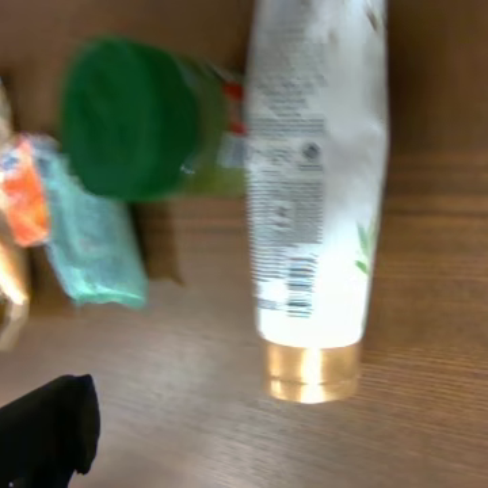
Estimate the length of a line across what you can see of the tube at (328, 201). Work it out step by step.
Actual span ~ 5.9 cm
Edges: (248, 201), (380, 201)
Span in the image = 380 - 248 = 132 px
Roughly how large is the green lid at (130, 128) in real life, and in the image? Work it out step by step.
Actual span ~ 6.0 cm
Edges: (127, 200), (134, 44)
Span in the image = sqrt((134 - 127)**2 + (200 - 44)**2) = 156 px
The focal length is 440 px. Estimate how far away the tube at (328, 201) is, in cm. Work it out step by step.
Distance from the camera = focal length * actual span / span in the image = 440 * 5.9 / 132 = 19.7 cm
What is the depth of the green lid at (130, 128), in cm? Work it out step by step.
Distance from the camera = focal length * actual span / span in the image = 440 * 6.0 / 156 = 16.9 cm
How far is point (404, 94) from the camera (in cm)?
19.8
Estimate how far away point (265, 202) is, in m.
0.197
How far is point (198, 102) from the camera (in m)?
0.183
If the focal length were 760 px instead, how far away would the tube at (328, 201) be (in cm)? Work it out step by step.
Distance from the camera = focal length * actual span / span in the image = 760 * 5.9 / 132 = 34.0 cm
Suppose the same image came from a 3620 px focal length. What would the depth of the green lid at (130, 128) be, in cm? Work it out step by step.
Distance from the camera = focal length * actual span / span in the image = 3620 * 6.0 / 156 = 139.2 cm
